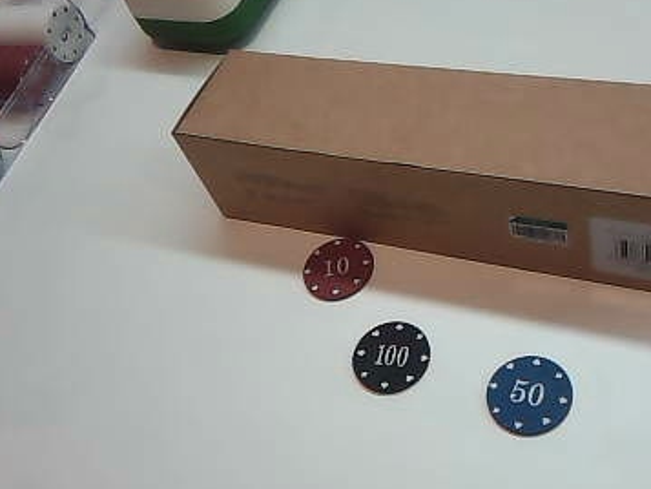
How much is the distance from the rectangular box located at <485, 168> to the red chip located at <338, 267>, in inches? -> 4.3 in
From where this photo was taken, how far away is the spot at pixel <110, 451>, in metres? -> 0.417 m
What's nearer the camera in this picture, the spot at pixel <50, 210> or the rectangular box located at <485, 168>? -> the rectangular box located at <485, 168>
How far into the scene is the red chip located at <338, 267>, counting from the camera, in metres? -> 0.439 m
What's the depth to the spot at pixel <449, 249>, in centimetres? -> 41.6 cm
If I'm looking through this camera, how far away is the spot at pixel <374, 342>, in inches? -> 15.9 in
